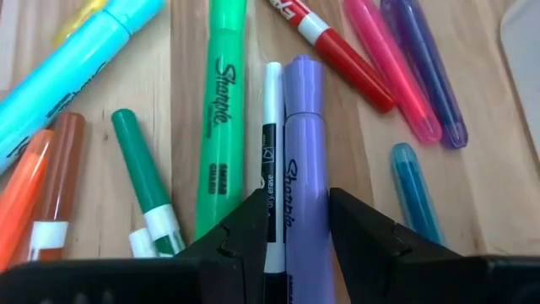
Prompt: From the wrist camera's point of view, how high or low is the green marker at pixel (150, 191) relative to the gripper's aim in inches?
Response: 0.3 up

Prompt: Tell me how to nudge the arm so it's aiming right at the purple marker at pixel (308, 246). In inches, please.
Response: 0.0 to the right, then 0.2 down

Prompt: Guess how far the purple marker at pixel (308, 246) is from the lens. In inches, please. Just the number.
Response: 3.6

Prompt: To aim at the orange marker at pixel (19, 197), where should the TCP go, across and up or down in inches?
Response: 4.2 to the left, then 0.1 up

